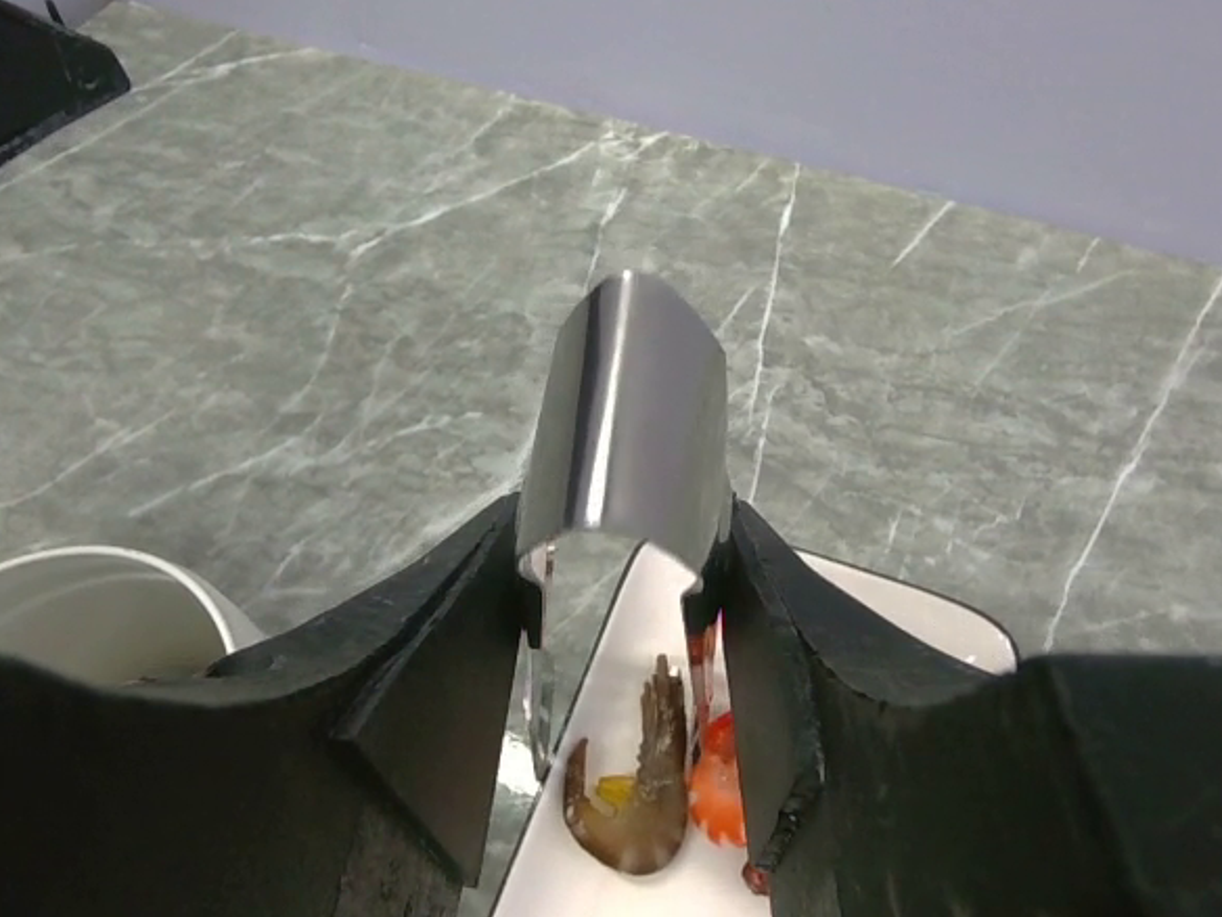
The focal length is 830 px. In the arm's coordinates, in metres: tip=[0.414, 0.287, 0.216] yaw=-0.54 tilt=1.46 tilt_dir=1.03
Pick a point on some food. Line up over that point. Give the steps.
Food: at (637, 838)
Spot straight below the gripper: (620, 518)
Error right in the picture ≈ -0.008 m (measured in the arm's xy plane; from this camera angle, the point appears right of the landing spot)
Error up in the picture ≈ -0.031 m
Picture right, in the arm's axes = (cos(yaw), sin(yaw)) = (cos(-0.54), sin(-0.54)) = (0.858, -0.514)
Picture up, in the arm's axes = (-sin(yaw), cos(yaw)) = (0.514, 0.858)
Move = error right × picture right + error up × picture up = -0.008 × (0.858, -0.514) + (-0.031) × (0.514, 0.858) = (-0.023, -0.022) m
New position = tip + move = (0.414, 0.287) + (-0.023, -0.022) = (0.391, 0.265) m
Length of the move = √((-0.023)² + (-0.022)²) = 0.032 m
Already lined up (within 0.02 m)? 0.032 ≥ 0.02, so no
